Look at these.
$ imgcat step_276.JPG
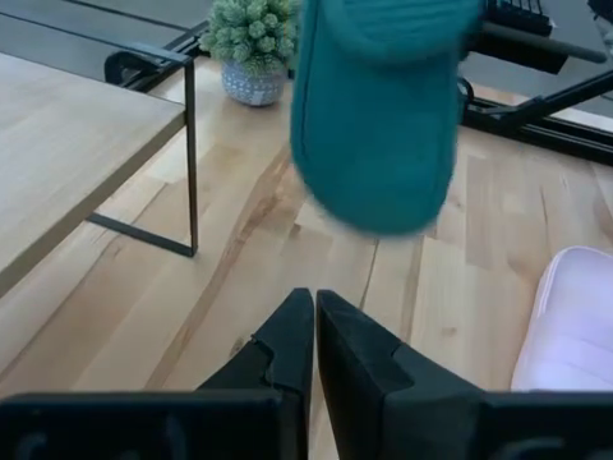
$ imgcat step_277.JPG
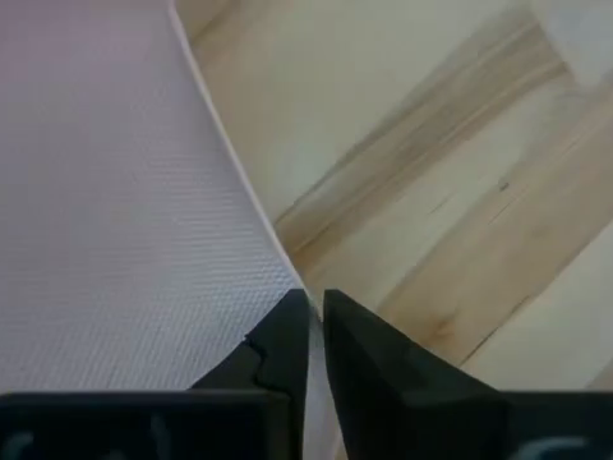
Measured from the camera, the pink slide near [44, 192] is 11 cm away.
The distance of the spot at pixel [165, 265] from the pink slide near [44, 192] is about 4 cm.
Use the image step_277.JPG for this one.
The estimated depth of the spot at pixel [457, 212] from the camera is 14 cm.
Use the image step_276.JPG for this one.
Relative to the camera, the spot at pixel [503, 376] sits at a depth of 34 cm.
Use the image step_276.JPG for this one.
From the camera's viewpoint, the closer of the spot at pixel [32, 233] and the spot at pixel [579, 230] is the spot at pixel [32, 233].
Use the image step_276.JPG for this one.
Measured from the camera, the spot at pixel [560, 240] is 47 cm away.
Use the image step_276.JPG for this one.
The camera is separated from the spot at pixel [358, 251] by 41 cm.
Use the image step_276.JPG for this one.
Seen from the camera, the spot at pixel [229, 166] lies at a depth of 47 cm.
